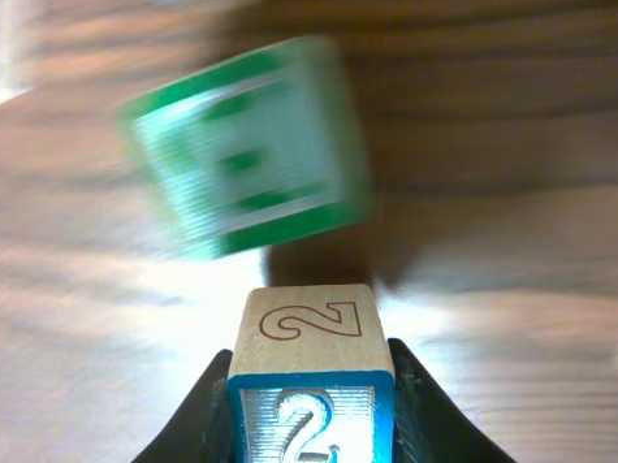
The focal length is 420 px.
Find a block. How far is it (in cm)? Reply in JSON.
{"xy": [310, 373], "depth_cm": 7.5}
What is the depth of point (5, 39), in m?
0.093
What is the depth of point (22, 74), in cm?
9.6
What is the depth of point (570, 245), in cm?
9.6
